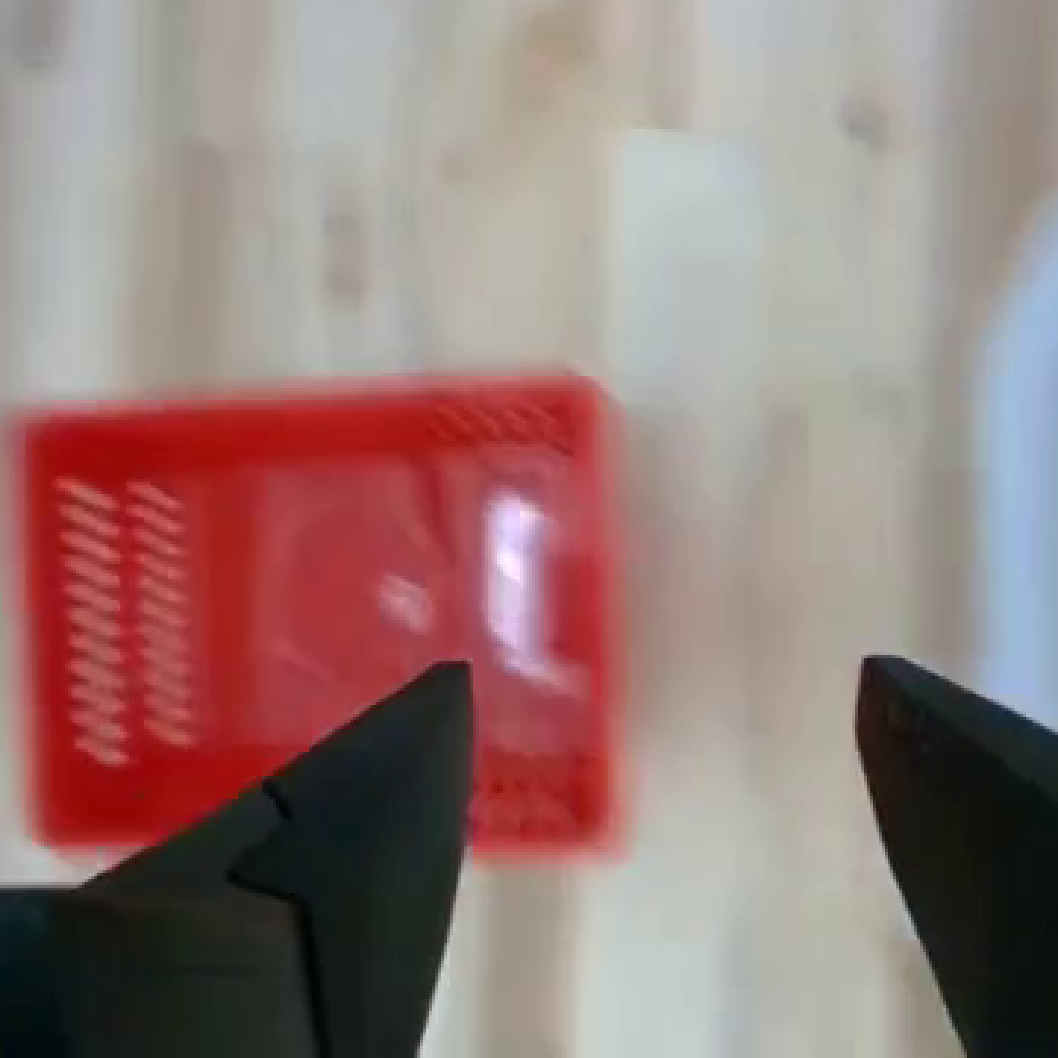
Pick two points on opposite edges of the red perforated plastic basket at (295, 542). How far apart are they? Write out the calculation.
Physical span ≈ 15.4 cm
Edge pixels: (29, 629), (613, 612)
Span in pixels = √((613 − 29)² + (629 − 612)²) = 584 px
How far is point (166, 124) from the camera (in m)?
0.300
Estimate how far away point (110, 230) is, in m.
0.303
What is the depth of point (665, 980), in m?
0.280
